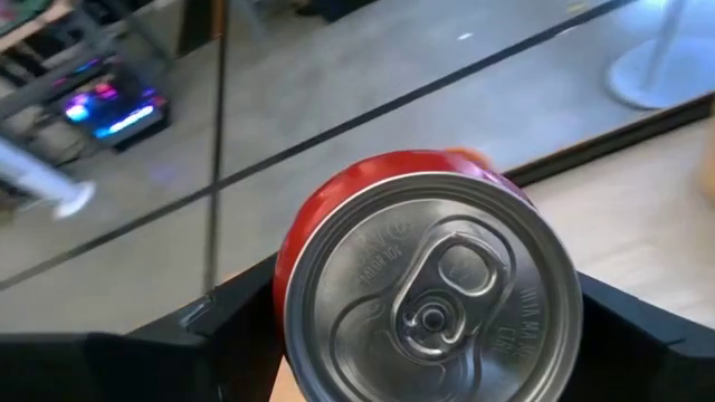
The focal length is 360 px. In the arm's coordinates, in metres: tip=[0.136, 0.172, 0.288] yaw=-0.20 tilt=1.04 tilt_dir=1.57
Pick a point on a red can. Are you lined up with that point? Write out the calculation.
Red can: pixel (430, 293)
Where the gripper would land, going straight down: (394, 267)
Error right in the picture ~ 0.014 m
Error up in the picture ~ -0.022 m
Picture right, in the arm's axes = (cos(yaw), sin(yaw)) = (cos(-0.20), sin(-0.20)) = (0.980, -0.199)
Picture up, in the arm's axes = (-sin(yaw), cos(yaw)) = (0.199, 0.980)
Move = error right * picture right + error up * picture up = 0.014 * (0.980, -0.199) + (-0.022) * (0.199, 0.980) = (0.009, -0.024) m
Goal = tip + move = (0.136, 0.172) + (0.009, -0.024) = (0.145, 0.148) m
Distance to move = sqrt(0.009**2 + (-0.024)**2) = 0.026 m
Lined up (within 0.02 m)? 0.026 >= 0.02, so no
